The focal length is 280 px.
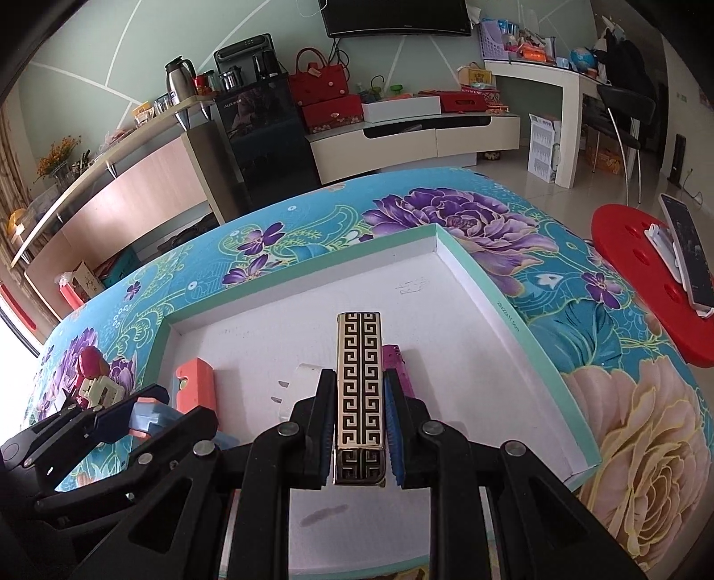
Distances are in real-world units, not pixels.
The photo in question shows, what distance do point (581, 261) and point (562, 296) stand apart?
6.5 cm

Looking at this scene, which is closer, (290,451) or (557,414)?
(290,451)

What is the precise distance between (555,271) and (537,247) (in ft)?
0.125

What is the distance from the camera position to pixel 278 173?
1109mm

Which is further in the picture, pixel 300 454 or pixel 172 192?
pixel 172 192

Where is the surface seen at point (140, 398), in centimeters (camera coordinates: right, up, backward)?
(-11.6, -4.9, -10.7)

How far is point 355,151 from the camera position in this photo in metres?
1.152

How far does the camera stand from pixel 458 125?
46.38 inches

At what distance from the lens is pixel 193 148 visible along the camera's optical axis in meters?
0.707

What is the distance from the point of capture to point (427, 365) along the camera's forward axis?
176mm

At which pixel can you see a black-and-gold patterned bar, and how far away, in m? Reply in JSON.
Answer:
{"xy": [358, 339], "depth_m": 0.122}

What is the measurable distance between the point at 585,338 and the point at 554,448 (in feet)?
0.291

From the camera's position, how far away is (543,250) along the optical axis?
0.220 m

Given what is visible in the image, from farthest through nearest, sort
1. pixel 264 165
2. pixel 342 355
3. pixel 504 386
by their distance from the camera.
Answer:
pixel 264 165 → pixel 504 386 → pixel 342 355

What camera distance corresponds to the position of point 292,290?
247mm

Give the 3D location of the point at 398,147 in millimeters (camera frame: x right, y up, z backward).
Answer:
(213, 793, -1183)

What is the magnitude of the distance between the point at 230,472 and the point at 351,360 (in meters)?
0.068

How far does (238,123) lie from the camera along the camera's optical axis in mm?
885

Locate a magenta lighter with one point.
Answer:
(395, 366)
